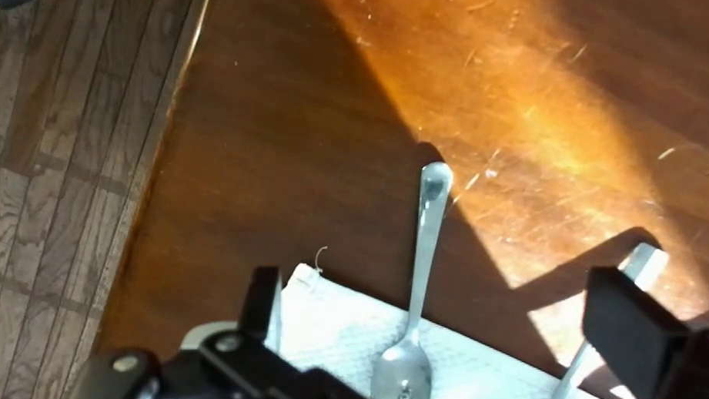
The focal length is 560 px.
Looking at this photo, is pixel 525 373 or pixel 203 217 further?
pixel 525 373

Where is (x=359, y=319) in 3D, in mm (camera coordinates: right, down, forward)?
(2, 57, 268)

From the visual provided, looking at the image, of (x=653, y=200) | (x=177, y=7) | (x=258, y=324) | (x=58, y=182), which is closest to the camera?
(x=258, y=324)

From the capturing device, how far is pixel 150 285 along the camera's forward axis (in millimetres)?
262

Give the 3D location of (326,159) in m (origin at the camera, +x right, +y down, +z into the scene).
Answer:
(-0.013, -0.018, 0.247)

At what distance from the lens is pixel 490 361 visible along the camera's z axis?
28.0 cm

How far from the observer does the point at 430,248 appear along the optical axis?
26.2cm

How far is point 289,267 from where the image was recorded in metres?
0.262

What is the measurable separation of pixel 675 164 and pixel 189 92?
0.698ft

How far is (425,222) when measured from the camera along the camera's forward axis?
0.258 metres

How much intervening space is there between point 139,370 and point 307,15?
0.166 m

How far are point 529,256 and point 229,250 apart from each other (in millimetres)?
139

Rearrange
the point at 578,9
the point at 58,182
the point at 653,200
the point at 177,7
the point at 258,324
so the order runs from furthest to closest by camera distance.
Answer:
the point at 58,182, the point at 177,7, the point at 653,200, the point at 578,9, the point at 258,324

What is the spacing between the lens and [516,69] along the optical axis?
0.239m

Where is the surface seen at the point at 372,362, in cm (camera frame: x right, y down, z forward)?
(0.9, 8.0, 27.5)

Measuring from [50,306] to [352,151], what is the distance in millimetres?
1095

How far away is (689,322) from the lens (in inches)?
11.04

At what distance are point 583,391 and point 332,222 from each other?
157mm

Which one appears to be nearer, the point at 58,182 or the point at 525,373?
the point at 525,373

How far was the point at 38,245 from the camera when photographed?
107.3 cm

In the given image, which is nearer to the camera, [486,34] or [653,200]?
[486,34]

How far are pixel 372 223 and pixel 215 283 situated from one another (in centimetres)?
7.9

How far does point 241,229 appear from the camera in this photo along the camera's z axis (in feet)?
0.838
